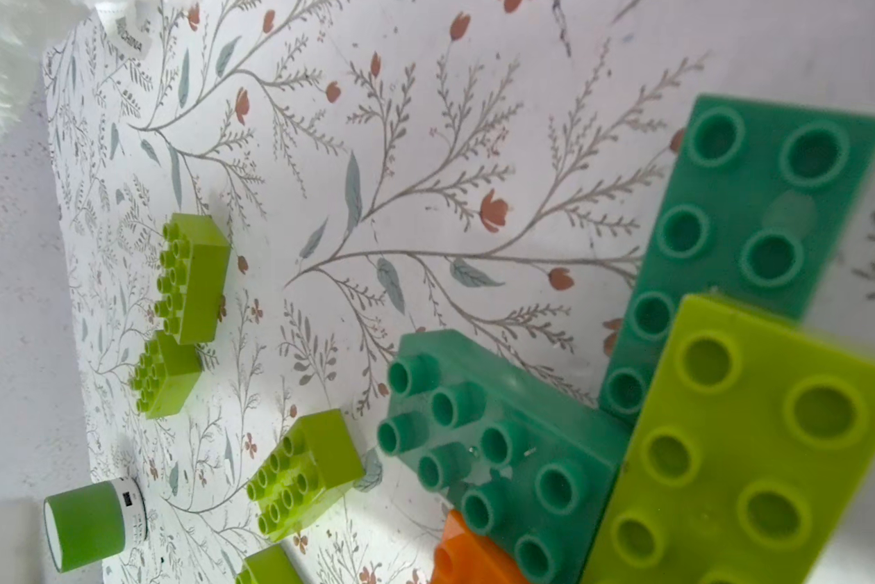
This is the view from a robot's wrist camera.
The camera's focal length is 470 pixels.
1. A list of the two items meant to run from right to left was accidentally written left to right. Which item heads that mistaken list, the orange brick at pixel [471, 567] or the lime green brick at pixel [194, 261]?
The lime green brick.
2. A curtain is raised over the photo from its bottom edge. Which of the lime green brick at pixel [194, 261] or the orange brick at pixel [471, 567] gets covered first?
The orange brick.
3. If an ultrasonic sensor beside the lens pinged both, which echo would return last: the orange brick at pixel [471, 567] or the lime green brick at pixel [194, 261]?
The lime green brick.
4. A rope from the camera is just long enough to reach the lime green brick at pixel [194, 261]. Would it reach the orange brick at pixel [471, 567] too?
Yes.
5. If the image is split into two equal columns numbered 0 and 1 from the left, which holds the lime green brick at pixel [194, 261], column 0 or column 1?
Column 0.
